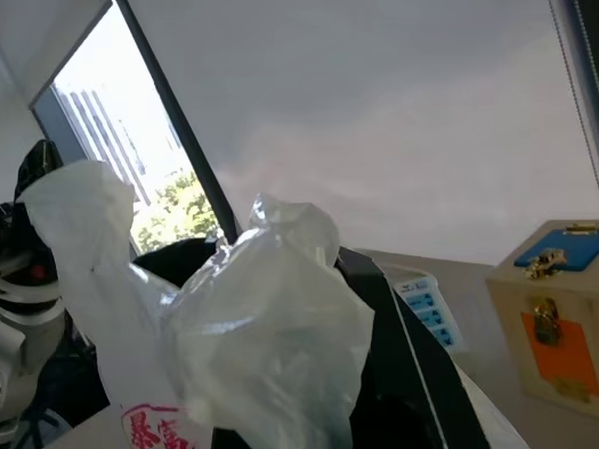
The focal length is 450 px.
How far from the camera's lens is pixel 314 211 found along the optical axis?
0.077 m

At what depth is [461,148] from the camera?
754 mm

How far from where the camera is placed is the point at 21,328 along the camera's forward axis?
0.331m

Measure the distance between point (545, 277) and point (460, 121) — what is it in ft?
1.378

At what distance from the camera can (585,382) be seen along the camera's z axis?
37.6 cm

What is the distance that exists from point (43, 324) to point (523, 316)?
1.286 feet

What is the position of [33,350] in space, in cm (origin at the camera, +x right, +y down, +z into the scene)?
(-21.2, 10.1, 34.5)

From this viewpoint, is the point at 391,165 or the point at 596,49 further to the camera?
the point at 391,165

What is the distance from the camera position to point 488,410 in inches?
3.25

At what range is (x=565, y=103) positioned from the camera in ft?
2.005

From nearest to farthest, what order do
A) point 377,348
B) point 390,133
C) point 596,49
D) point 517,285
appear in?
point 377,348 → point 517,285 → point 596,49 → point 390,133

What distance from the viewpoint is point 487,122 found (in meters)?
0.699

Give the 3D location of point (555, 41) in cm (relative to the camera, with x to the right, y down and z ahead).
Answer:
(32.7, -23.5, 58.5)

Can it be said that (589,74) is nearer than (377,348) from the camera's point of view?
No

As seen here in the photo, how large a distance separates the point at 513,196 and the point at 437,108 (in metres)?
0.185

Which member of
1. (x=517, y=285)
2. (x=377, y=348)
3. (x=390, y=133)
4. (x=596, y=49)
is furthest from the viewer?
(x=390, y=133)

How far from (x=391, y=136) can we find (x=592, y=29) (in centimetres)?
35.3

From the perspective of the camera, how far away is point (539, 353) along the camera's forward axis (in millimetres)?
397

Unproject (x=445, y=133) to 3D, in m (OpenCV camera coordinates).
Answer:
(0.244, -0.153, 0.765)

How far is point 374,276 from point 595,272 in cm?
34.9

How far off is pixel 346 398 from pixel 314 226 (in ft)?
0.088

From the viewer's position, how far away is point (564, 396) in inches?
15.69
